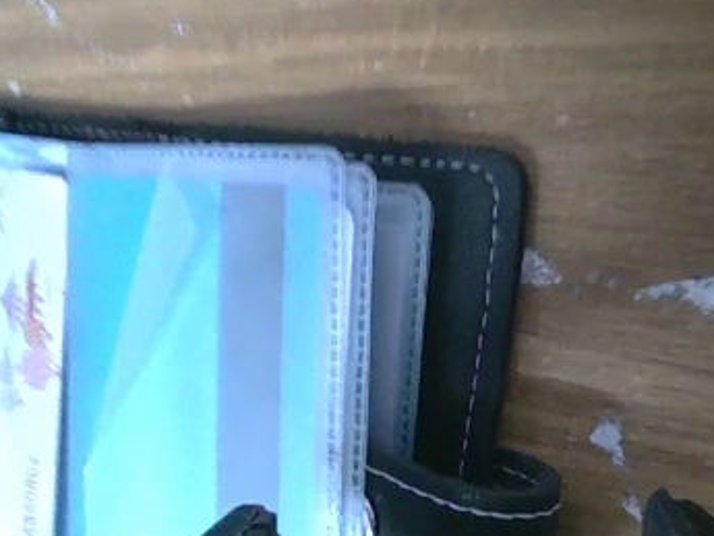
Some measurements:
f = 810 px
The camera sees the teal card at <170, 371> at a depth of 12.6 centimeters.
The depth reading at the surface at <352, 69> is 12.2 centimeters.
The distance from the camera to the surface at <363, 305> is 10.6 centimeters.
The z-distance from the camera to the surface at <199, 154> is 12.0 centimeters.
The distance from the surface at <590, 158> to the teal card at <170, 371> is 6.9 centimeters.
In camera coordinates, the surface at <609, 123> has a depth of 10.3 centimeters.
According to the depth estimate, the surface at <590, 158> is 10.4 centimeters from the camera.
